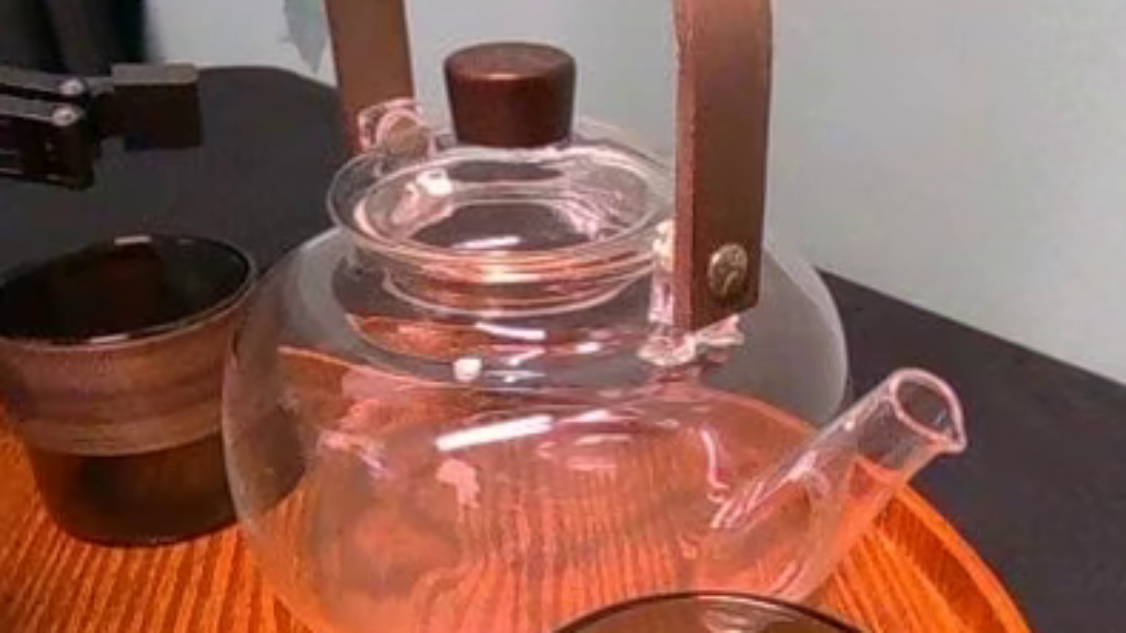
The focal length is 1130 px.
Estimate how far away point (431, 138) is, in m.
0.242
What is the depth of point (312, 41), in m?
0.727
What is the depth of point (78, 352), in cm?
26.2
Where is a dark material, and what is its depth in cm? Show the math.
Pixel: (505, 89)
Edges: (448, 95), (574, 95)
Size in pixels = 574 - 448 = 126 px
Physical size ≈ 2.5 cm
Distance from the camera = focal length × physical size / size in pixels = 1130 × 2.5 / 126 = 22.4 cm
